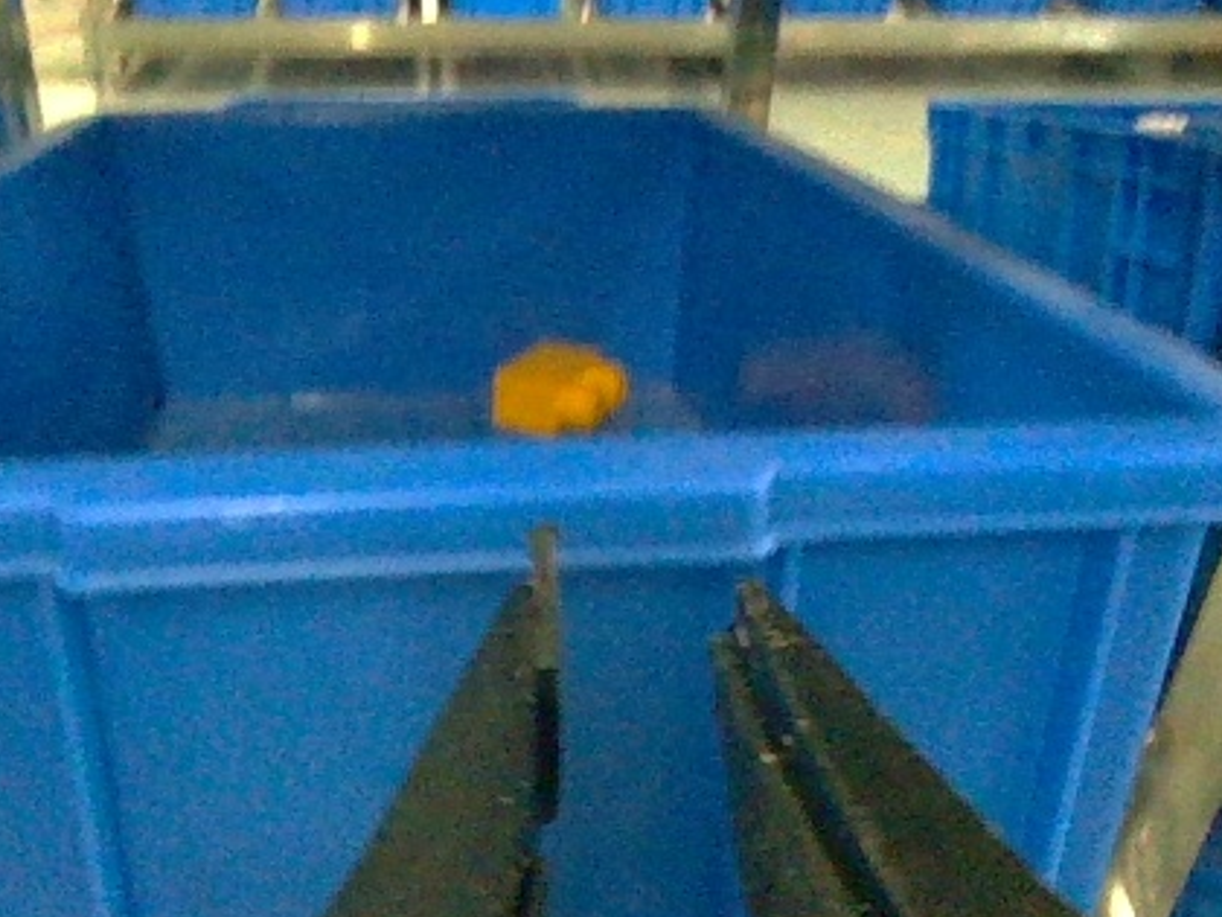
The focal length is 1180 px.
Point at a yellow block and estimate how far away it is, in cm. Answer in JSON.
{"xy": [560, 385], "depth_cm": 63.2}
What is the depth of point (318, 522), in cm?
19.6
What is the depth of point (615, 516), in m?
0.203
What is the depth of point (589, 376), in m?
0.639
